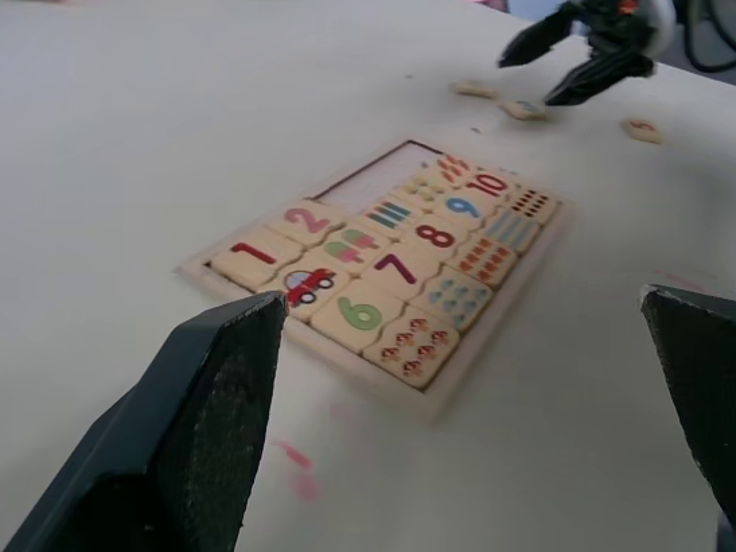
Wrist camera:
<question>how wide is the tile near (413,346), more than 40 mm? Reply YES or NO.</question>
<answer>NO</answer>
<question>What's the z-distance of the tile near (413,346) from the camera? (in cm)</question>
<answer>21.3 cm</answer>
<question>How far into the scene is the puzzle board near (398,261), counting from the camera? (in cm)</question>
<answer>25.5 cm</answer>
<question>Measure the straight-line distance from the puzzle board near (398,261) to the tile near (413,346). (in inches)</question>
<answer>2.1 in</answer>
